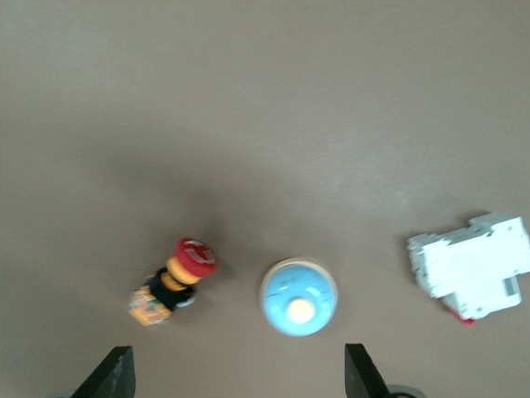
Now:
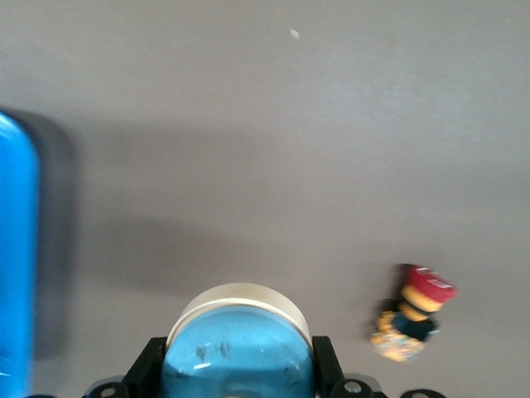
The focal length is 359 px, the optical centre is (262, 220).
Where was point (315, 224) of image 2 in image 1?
[114, 167]
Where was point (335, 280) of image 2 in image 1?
[119, 228]
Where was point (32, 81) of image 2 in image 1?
out of view
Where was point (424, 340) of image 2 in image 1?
[172, 308]
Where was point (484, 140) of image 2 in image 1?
[283, 139]
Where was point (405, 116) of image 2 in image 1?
[216, 93]
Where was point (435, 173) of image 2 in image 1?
[232, 156]
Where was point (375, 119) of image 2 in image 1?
[189, 88]
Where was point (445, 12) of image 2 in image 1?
[269, 14]
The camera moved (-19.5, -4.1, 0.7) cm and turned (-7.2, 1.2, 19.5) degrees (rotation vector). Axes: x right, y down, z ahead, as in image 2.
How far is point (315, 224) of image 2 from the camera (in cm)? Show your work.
In image 1: (114, 167)
Lens distortion: small
Without the rotation = (114, 167) rotated by (7.2, -1.2, -19.5) degrees = (85, 176)
Shift in x = 85 - 315 = -230 px
Pixels from centre = 85 - 262 = -177 px
Depth = (focal length × move right - pixels from centre × move ahead) / shift = (359 × (-19.5) - (-177) × 0.7) / (-230) = (-7000.5 - (-123.9)) / (-230) = -6876.6 / (-230) = 29.9 cm
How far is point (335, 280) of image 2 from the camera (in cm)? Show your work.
In image 1: (119, 228)
Lens distortion: small
Without the rotation = (119, 228) rotated by (7.2, -1.2, -19.5) degrees = (114, 232)
Shift in x = 114 - 335 = -221 px
Pixels from centre = 114 - 262 = -148 px
Depth = (focal length × move right - pixels from centre × move ahead) / shift = (359 × (-19.5) - (-148) × 0.7) / (-221) = (-7000.5 - (-103.6)) / (-221) = -6896.9 / (-221) = 31.2 cm
